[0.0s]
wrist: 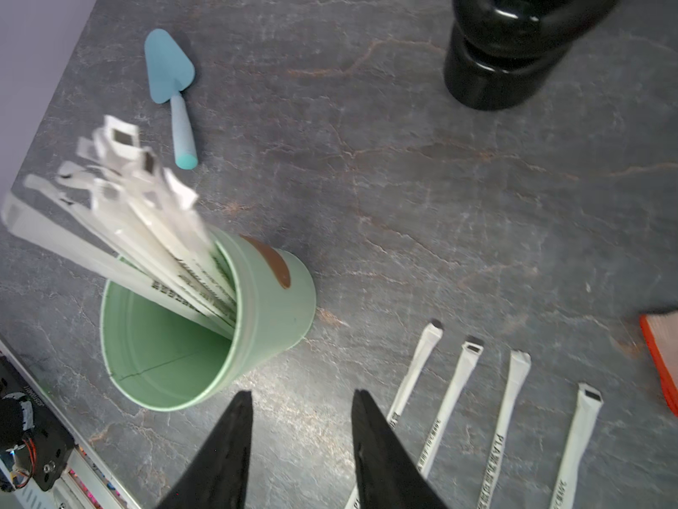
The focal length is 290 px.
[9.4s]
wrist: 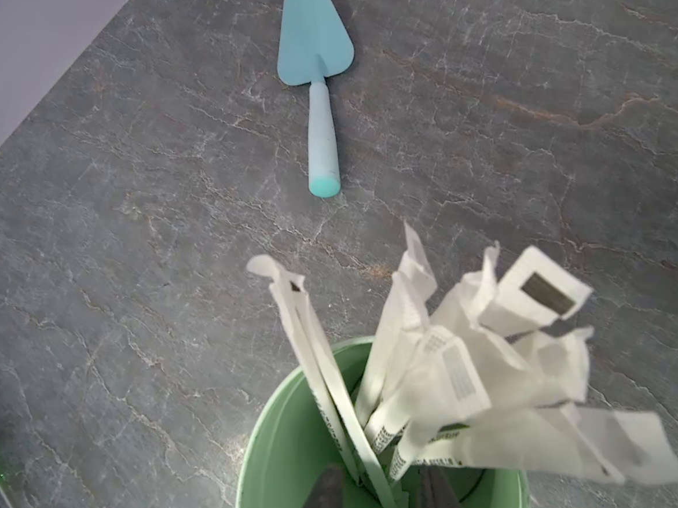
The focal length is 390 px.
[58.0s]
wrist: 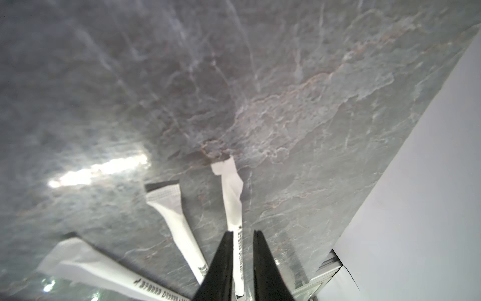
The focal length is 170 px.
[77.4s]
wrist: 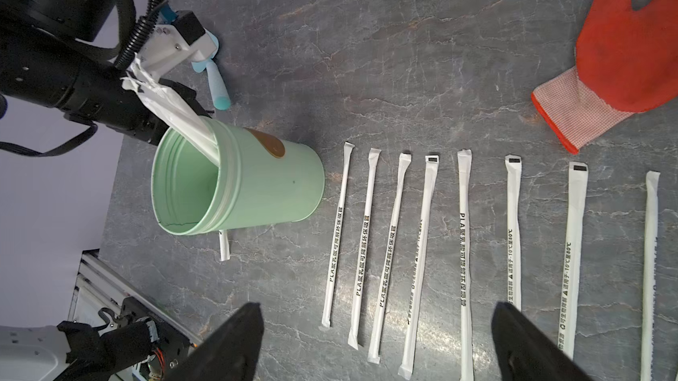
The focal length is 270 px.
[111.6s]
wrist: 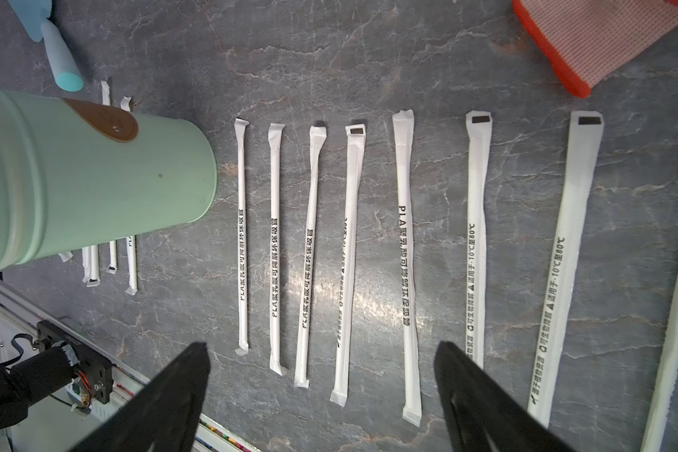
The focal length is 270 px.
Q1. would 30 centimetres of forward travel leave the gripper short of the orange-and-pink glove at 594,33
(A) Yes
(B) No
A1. (B) No

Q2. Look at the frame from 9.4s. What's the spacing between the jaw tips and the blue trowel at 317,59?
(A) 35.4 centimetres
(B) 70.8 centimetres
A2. (A) 35.4 centimetres

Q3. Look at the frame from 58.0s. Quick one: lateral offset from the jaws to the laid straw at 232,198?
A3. 0.6 centimetres left

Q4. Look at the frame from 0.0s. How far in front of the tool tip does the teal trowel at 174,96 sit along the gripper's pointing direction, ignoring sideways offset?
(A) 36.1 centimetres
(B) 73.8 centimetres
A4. (A) 36.1 centimetres

